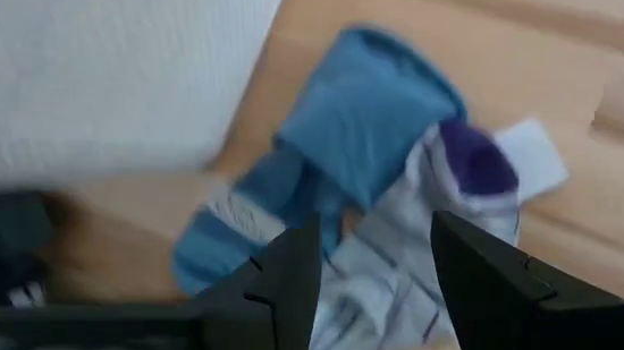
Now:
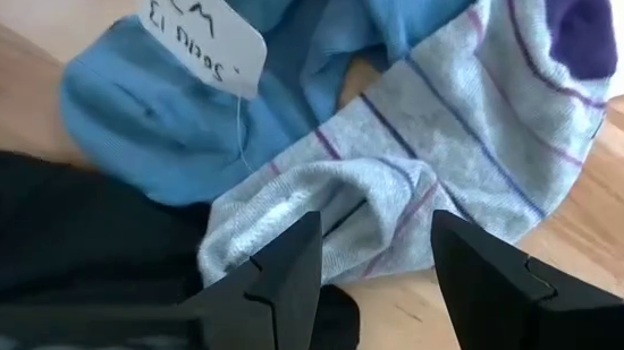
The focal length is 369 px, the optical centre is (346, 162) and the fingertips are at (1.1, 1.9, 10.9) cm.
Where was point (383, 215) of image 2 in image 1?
[374, 316]
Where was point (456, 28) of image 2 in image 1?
[396, 188]
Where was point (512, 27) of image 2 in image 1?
[433, 179]
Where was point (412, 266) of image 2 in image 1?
[407, 345]
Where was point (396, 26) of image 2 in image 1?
[360, 192]
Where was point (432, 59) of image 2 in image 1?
[388, 209]
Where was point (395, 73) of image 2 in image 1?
[369, 219]
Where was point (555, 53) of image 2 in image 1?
[464, 192]
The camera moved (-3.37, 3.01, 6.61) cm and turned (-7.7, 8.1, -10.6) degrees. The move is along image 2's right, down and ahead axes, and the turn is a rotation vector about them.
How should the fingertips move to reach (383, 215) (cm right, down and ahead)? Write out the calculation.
In image 1: (374, 316)
Lens distortion: small
Corrected for the turn = (374, 316) rotated by (7.7, -8.1, 10.6) degrees = (299, 259)
Shift in x = 299 − 383 = -84 px
Pixels from centre = 299 − 346 = -47 px
Depth = (focal length × move right − pixels from centre × move ahead) ÷ shift = (369 × (-3.37) − (-47) × 6.61) ÷ (-84) = (-1243.53 − (-310.67)) ÷ (-84) = -932.86 ÷ (-84) = 11.1 cm
Right of the camera = (x − centre x) × depth ÷ focal length = (383 − 346) × 11.1 ÷ 369 = 1.1 cm
Down from the camera = (y − centre y) × depth ÷ focal length = (215 − 162) × 11.1 ÷ 369 = 1.6 cm
From the fingertips = (right, down, depth) − fingertips = (1.1, 1.6, 11.1) − (1.1, 1.9, 10.9) = (0.0, -0.3, 0.2) cm
If I closed now, would that point be between the fingertips? yes
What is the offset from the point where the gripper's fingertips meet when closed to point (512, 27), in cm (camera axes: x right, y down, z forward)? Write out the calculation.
In image 1: (433, 179)
Lens distortion: small
Corrected for the turn = (433, 179) rotated by (7.7, -8.1, 10.6) degrees = (380, 140)
Shift in x = 380 − 512 = -132 px
Pixels from centre = 380 − 346 = 34 px
Depth = (focal length × move right − pixels from centre × move ahead) ÷ shift = (369 × (-3.37) − 34 × 6.61) ÷ (-132) = (-1243.53 − 224.74) ÷ (-132) = -1468.27 ÷ (-132) = 11.1 cm
Right of the camera = (x − centre x) × depth ÷ focal length = (512 − 346) × 11.1 ÷ 369 = 5.0 cm
Down from the camera = (y − centre y) × depth ÷ focal length = (27 − 162) × 11.1 ÷ 369 = -4.1 cm
From the fingertips = (right, down, depth) − fingertips = (5.0, -4.1, 11.1) − (1.1, 1.9, 10.9) = (3.9, -6.0, 0.2) cm
If I closed now, would that point be between the fingertips? no
